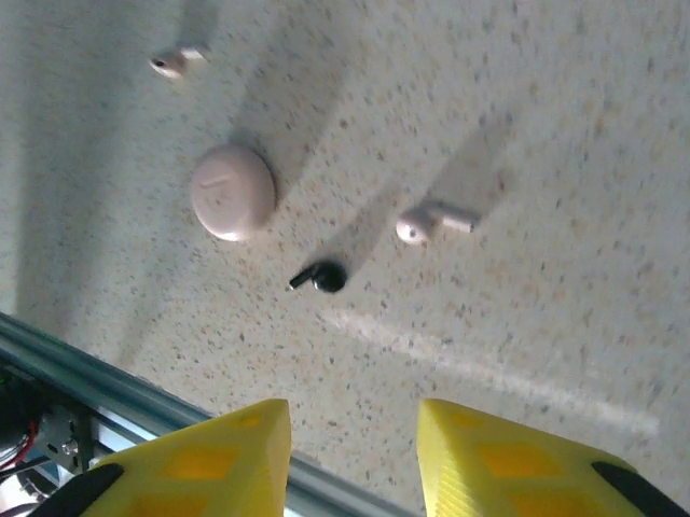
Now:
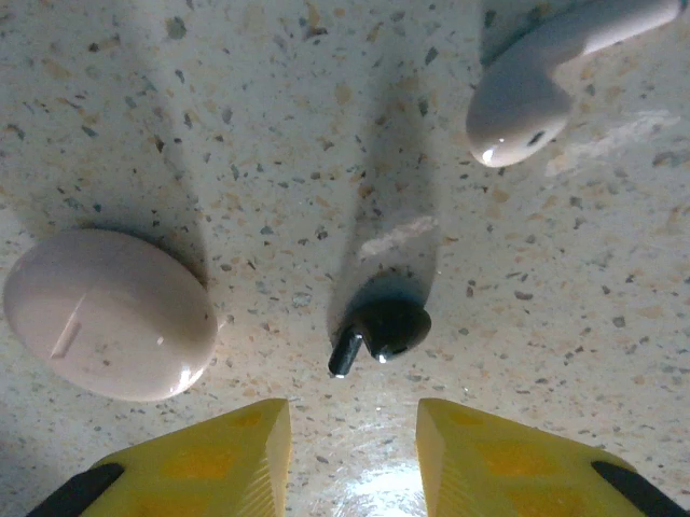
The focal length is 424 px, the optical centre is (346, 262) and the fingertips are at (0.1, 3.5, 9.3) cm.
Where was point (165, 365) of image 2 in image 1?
[235, 222]
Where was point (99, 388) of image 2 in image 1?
[201, 211]
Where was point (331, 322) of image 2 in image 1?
[306, 262]
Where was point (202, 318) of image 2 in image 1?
[261, 219]
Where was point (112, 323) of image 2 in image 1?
[238, 191]
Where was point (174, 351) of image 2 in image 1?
[244, 220]
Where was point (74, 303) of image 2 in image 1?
[233, 173]
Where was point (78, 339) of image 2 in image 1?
[219, 186]
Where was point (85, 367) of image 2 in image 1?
[207, 198]
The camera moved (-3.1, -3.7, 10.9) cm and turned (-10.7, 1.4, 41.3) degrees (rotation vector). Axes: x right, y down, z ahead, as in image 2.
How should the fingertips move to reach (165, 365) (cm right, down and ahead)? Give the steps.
In image 1: (235, 222)
Lens distortion: small
Without the rotation = (235, 222) rotated by (10.7, -1.4, -41.3) degrees = (196, 237)
Shift in y = 237 - 365 = -128 px
Pixels from centre = 237 - 262 = -25 px
Depth = (focal length * move down - pixels from centre * move ahead) / shift = (424 * (-3.7) - (-25) * 10.9) / (-128) = (-1568.8 - (-272.5)) / (-128) = -1296.3 / (-128) = 10.1 cm
Right of the camera = (x - centre x) * depth / focal length = (165 - 346) * 10.1 / 424 = -4.3 cm
Down from the camera = (y - centre y) * depth / focal length = (365 - 262) * 10.1 / 424 = 2.5 cm
From the fingertips = (right, down, depth) - fingertips = (-4.3, 2.5, 10.1) - (0.1, 3.5, 9.3) = (-4.4, -1.0, 0.8) cm
Is that point where the fingertips would close? maybe
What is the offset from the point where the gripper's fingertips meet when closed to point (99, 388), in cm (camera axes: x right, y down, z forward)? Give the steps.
In image 1: (201, 211)
Lens distortion: small
Without the rotation = (201, 211) rotated by (10.7, -1.4, -41.3) degrees = (163, 251)
Shift in y = 251 - 388 = -137 px
Pixels from centre = 251 - 262 = -11 px
Depth = (focal length * move down - pixels from centre * move ahead) / shift = (424 * (-3.7) - (-11) * 10.9) / (-137) = (-1568.8 - (-119.9)) / (-137) = -1448.9 / (-137) = 10.6 cm
Right of the camera = (x - centre x) * depth / focal length = (99 - 346) * 10.6 / 424 = -6.2 cm
Down from the camera = (y - centre y) * depth / focal length = (388 - 262) * 10.6 / 424 = 3.1 cm
From the fingertips = (right, down, depth) - fingertips = (-6.2, 3.1, 10.6) - (0.1, 3.5, 9.3) = (-6.3, -0.4, 1.3) cm
Is that point where the fingertips would close? no
